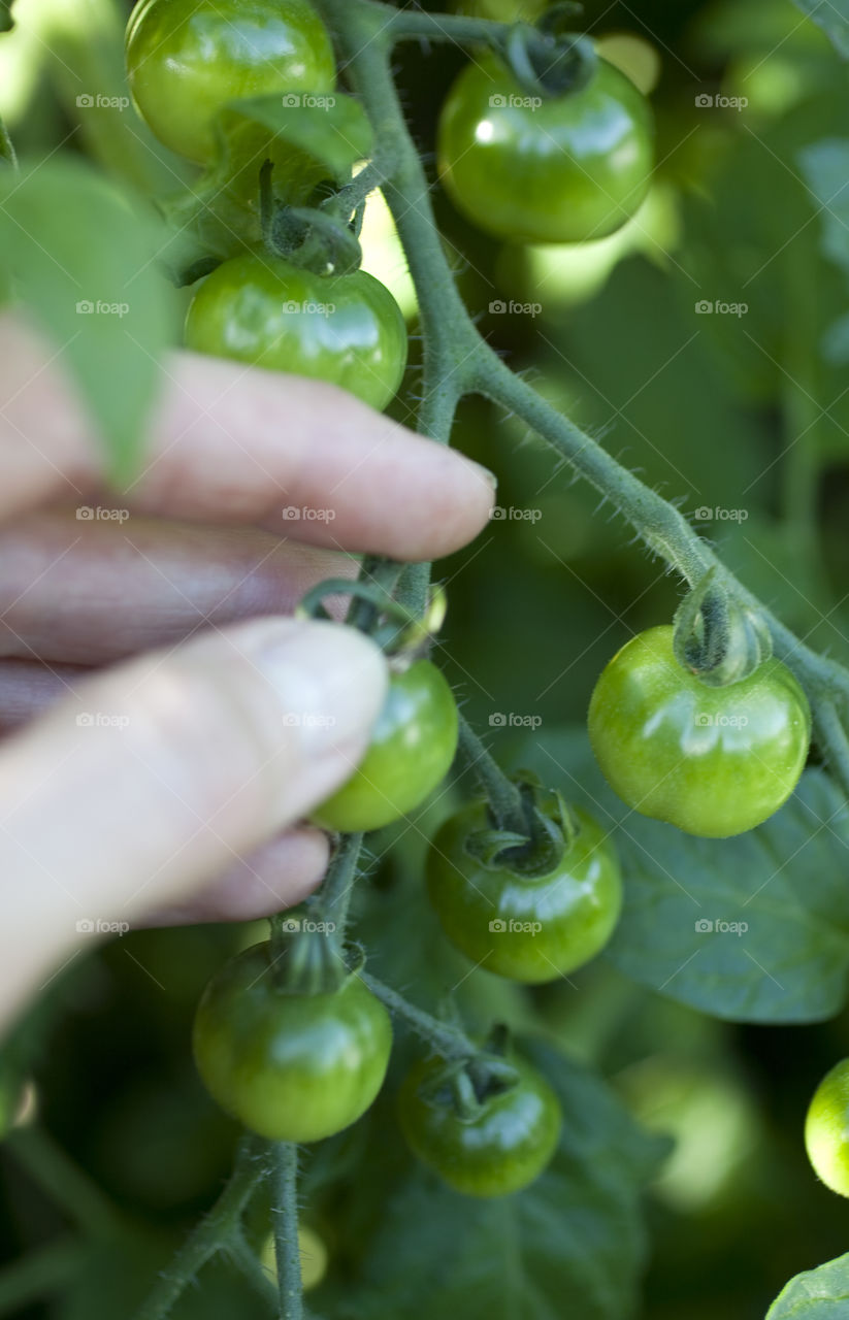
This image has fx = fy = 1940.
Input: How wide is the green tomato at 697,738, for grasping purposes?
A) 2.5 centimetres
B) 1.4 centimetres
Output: A)
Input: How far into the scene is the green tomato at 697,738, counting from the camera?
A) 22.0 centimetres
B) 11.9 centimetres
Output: A)
